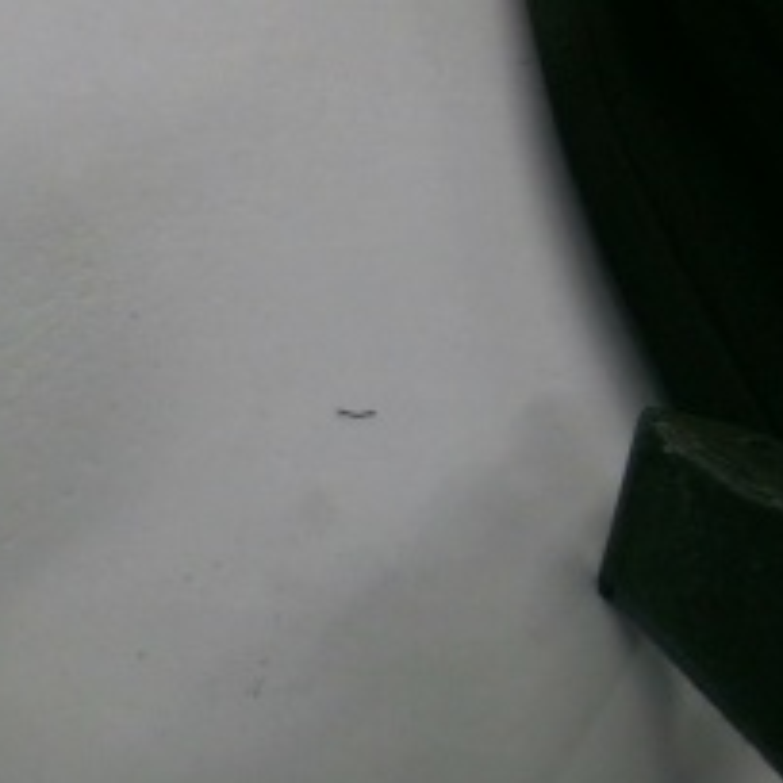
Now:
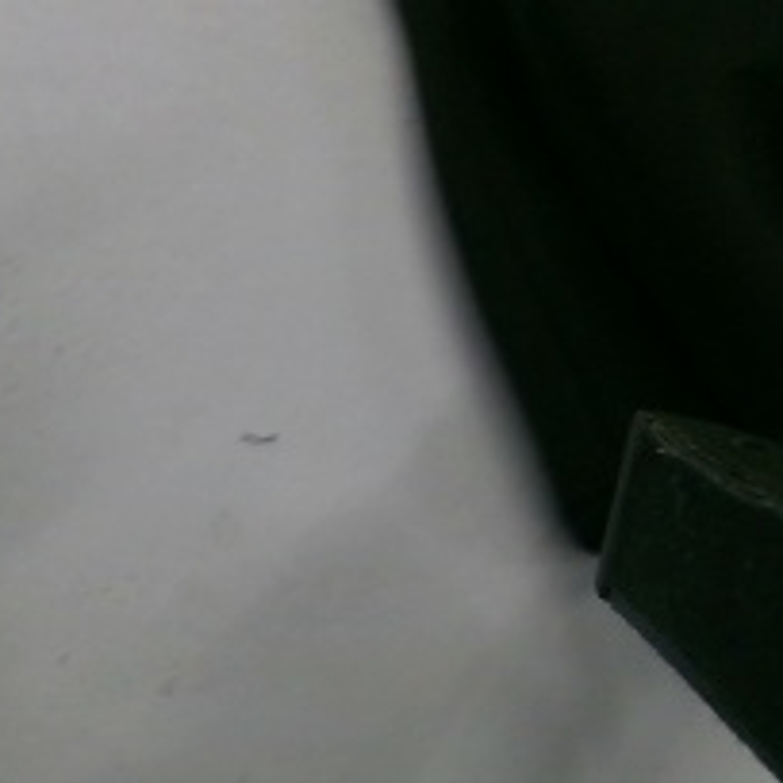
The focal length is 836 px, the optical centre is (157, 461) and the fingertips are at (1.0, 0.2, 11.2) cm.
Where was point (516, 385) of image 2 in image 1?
[647, 352]
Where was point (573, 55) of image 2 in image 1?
out of view
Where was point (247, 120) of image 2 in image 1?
[340, 65]
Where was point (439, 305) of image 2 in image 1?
[557, 263]
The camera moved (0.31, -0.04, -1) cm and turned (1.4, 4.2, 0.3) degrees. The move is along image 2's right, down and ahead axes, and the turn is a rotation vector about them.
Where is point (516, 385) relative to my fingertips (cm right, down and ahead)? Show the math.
In image 1: (647, 352)
Lens distortion: small
Without the rotation = (647, 352) rotated by (-1.4, -4.2, -0.3) degrees = (566, 374)
Disparity in x = 566 - 516 = 50 px
Pixels from centre = 566 - 157 = 409 px
Depth = (focal length * move right - pixels from centre * move ahead) / disparity = (836 * 0.31 - 409 * (-1)) / 50 = (259.16 - (-409)) / 50 = 668.16 / 50 = 13.4 cm
Right of the camera = (x - centre x) * depth / focal length = (516 - 157) * 13.4 / 836 = 5.8 cm
Down from the camera = (y - centre y) * depth / focal length = (385 - 461) * 13.4 / 836 = -1.2 cm
Offset = (right, down, depth) - fingertips = (5.8, -1.2, 13.4) - (1.0, 0.2, 11.2) = (4.8, -1.4, 2.2) cm
Between the fingers? no
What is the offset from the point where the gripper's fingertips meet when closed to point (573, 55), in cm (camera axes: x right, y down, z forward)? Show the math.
In image 1: out of view, so can't triangulate
Depth by eye ≈ 12.5 cm
Right of the camera = (x - centre x) * depth / focal length = (573 - 157) * 12.5 / 836 = 6.2 cm
Down from the camera = (y - centre y) * depth / focal length = (55 - 461) * 12.5 / 836 = -6.1 cm
Offset = (right, down, depth) - fingertips = (6.2, -6.1, 12.5) - (1.0, 0.2, 11.2) = (5.2, -6.3, 1.3) cm
Between the fingers? no
